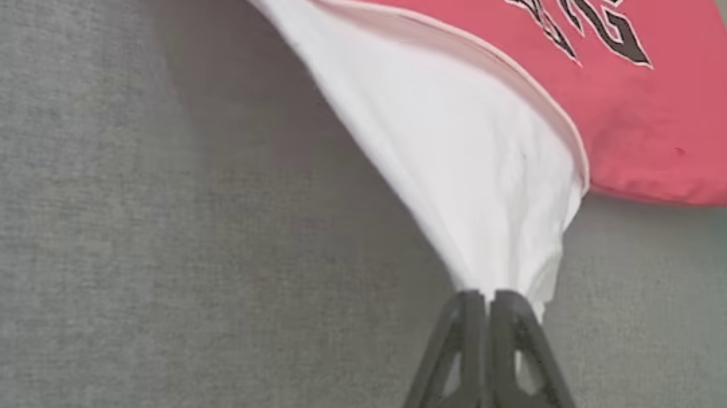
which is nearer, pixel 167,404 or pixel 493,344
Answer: pixel 493,344
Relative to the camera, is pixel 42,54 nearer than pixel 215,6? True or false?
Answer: true
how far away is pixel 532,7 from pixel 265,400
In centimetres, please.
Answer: 21.4 cm
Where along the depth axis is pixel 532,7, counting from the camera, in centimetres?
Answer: 30.2 cm
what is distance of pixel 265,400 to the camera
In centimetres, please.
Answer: 18.6 cm
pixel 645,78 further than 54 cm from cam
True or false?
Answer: false
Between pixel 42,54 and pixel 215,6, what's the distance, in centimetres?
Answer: 5.3 cm
